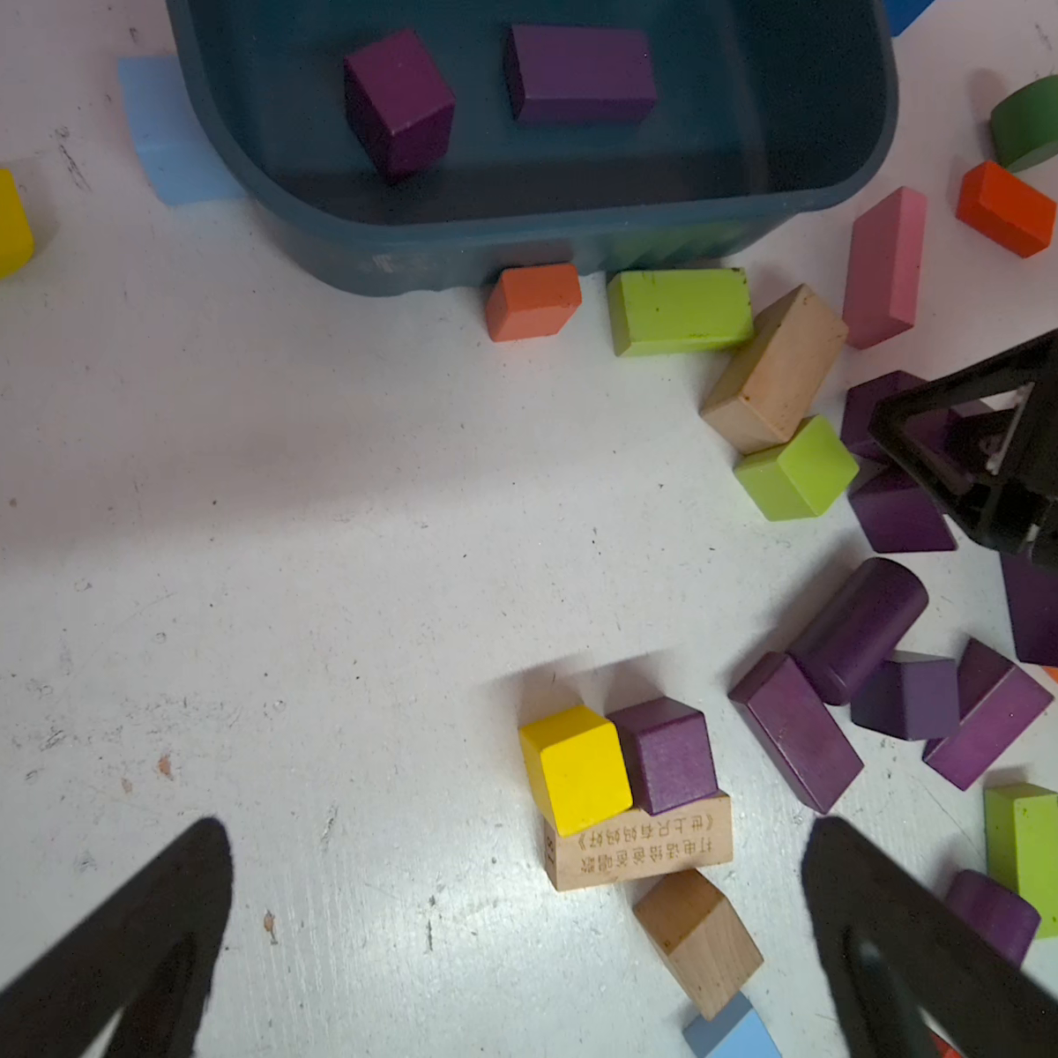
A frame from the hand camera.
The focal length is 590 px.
Is a rightward move in the image the correct choice for getting from the yellow cube at (575, 762) to the purple cube at (398, 93)?
1) no
2) yes
1
If the yellow cube at (575, 762) slides right in the image, does the sideways gap between it and the purple cube at (398, 93) get smaller?
1) no
2) yes
1
